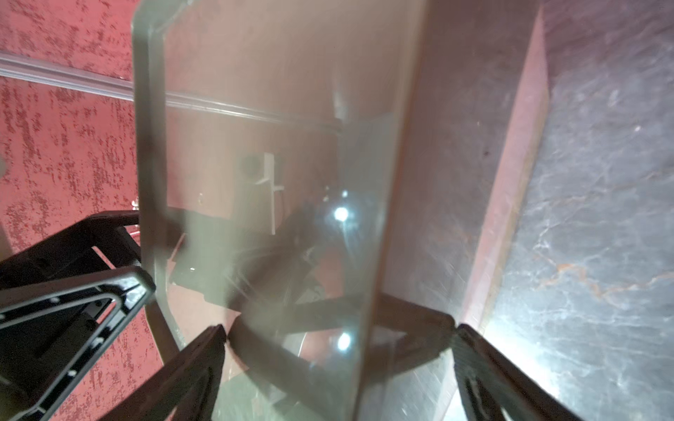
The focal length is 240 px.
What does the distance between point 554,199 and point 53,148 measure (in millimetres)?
865

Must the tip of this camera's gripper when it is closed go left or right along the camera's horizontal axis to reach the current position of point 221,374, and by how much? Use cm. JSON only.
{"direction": "left", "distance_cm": 4.8}

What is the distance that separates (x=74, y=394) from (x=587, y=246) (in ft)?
3.120

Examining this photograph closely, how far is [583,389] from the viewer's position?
0.186 metres

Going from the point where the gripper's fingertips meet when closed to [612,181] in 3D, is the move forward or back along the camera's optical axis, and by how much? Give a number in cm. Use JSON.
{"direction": "forward", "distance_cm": 7.1}

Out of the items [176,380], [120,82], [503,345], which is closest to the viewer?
[176,380]

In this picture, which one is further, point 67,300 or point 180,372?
point 67,300

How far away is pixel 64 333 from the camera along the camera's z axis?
113 mm

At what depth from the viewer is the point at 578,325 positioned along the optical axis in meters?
0.184

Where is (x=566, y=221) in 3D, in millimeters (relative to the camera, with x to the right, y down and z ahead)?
(181, 11, 183)

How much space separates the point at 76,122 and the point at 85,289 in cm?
67.5

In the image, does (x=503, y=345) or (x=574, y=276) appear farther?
(x=503, y=345)

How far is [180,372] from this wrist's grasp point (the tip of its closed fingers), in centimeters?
5.3

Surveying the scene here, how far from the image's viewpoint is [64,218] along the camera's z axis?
531mm

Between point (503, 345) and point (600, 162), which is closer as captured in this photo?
point (600, 162)

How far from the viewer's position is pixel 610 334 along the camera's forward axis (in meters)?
0.174

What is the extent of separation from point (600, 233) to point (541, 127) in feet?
0.274

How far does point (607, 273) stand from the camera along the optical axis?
0.172 meters

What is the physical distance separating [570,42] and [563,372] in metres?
0.239

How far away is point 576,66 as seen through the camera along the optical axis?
0.563ft

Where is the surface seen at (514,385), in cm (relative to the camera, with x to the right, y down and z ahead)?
(4.9, 4.5, 6.4)

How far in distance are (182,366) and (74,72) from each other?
0.710 m

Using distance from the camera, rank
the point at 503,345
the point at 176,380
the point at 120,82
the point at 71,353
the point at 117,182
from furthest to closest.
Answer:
the point at 117,182 > the point at 120,82 > the point at 503,345 > the point at 71,353 > the point at 176,380

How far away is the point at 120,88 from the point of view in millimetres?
566

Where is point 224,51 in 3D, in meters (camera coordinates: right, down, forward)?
(-0.037, -0.050, 0.081)

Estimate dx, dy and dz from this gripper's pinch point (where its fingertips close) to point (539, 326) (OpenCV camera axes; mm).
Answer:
(174, 44, 104)

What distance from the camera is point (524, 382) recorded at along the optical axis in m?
0.064
